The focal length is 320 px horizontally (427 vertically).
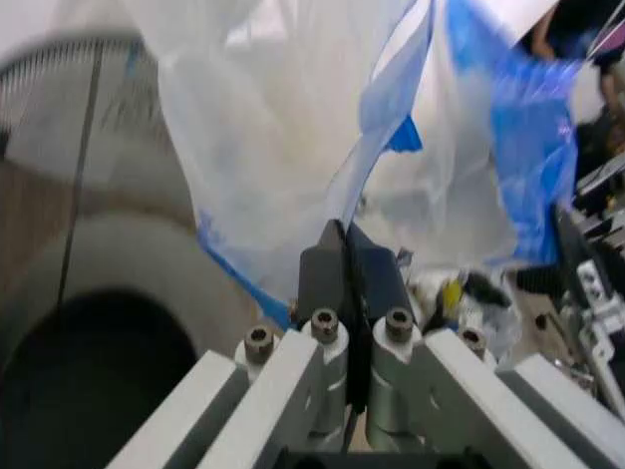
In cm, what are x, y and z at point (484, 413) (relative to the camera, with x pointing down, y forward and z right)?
(2.5, 5.9, 3.2)

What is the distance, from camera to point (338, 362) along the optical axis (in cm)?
8.6

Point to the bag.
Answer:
(340, 192)

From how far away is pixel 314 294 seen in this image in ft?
0.336

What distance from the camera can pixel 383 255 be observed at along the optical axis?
0.396 feet

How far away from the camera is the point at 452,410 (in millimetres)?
68

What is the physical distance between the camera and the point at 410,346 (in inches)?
3.38

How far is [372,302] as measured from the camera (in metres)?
0.099

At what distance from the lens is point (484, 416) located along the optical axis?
0.059m

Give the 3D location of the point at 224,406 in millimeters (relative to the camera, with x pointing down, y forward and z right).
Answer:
(28, 71, -19)

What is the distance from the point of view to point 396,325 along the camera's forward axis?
8.6cm
